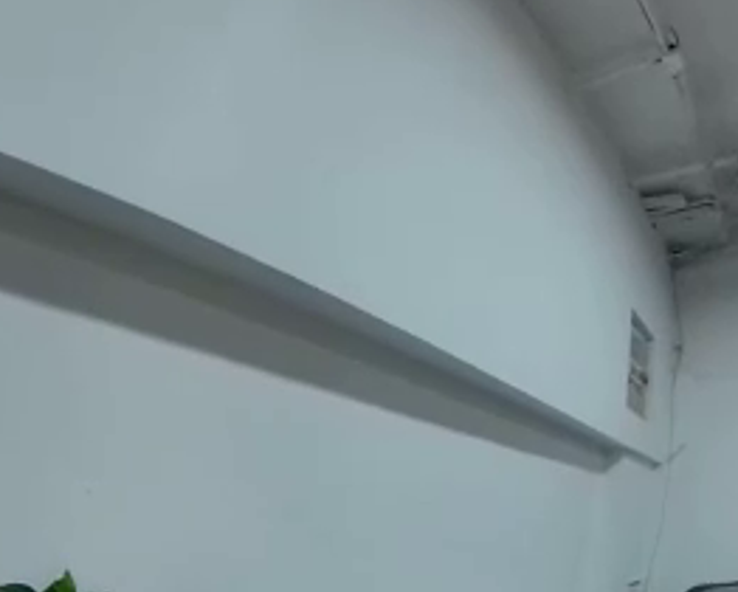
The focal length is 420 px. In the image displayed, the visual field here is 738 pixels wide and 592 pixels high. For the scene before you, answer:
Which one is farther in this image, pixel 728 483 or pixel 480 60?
pixel 728 483

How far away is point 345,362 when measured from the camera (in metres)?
1.12

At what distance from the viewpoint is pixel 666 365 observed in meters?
2.39

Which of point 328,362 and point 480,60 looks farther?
point 480,60

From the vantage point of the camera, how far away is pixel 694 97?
1925 millimetres

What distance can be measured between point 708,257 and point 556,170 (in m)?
2.04

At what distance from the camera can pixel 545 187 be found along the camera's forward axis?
64.56 inches

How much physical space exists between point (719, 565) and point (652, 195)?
8.119 feet

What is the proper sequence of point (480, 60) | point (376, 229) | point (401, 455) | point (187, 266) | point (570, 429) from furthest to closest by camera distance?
point (570, 429) → point (480, 60) → point (401, 455) → point (376, 229) → point (187, 266)

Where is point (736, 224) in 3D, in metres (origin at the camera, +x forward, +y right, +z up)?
(2.593, 2.694, 0.766)

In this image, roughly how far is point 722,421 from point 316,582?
8.880 ft

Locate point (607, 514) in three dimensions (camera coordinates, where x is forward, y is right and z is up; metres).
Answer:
(1.876, 1.293, -1.171)

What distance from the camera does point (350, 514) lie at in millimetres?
1013

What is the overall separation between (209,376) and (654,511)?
105.75 inches

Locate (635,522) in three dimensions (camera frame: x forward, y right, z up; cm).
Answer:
(199.7, 160.9, -134.2)

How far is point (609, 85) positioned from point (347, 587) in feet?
8.36

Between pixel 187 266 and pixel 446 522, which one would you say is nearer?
pixel 187 266

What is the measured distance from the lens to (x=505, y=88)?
1.59m

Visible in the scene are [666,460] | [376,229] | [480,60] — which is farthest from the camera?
[666,460]

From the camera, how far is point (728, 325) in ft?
7.74

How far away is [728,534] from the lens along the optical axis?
1677 millimetres

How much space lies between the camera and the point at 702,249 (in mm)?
2714

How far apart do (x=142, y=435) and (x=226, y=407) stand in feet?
0.60
